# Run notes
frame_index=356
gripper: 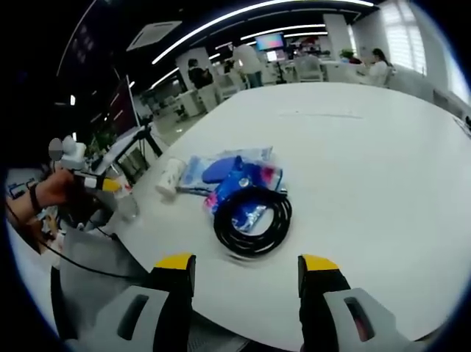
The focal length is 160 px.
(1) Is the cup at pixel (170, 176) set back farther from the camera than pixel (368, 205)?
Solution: Yes
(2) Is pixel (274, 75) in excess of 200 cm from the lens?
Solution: Yes
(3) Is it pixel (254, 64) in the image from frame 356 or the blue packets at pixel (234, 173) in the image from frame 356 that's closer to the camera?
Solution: The blue packets at pixel (234, 173) in the image from frame 356
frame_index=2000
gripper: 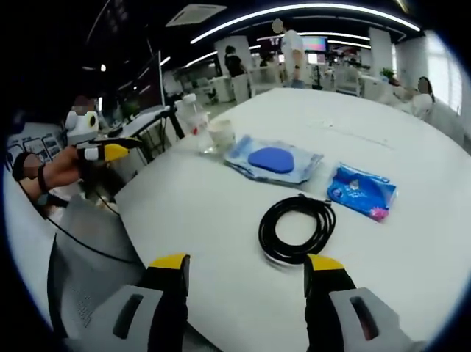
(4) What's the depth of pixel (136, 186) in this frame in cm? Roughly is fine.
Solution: 42 cm
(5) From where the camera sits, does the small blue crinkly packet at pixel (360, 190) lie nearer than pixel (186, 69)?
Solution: Yes
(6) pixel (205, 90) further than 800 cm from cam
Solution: No
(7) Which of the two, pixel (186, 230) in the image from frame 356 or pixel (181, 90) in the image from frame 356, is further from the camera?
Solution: Pixel (181, 90) in the image from frame 356
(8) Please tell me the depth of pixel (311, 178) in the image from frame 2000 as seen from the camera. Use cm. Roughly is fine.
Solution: 29 cm
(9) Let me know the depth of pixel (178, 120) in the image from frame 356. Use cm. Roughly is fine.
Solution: 404 cm
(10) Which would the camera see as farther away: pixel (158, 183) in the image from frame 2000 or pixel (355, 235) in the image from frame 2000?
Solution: Pixel (158, 183) in the image from frame 2000
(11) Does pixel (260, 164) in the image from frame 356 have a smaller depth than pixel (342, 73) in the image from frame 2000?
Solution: Yes
